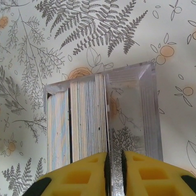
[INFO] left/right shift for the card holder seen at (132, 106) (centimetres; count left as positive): -1.9
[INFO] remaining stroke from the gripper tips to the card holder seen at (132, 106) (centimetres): 7.2
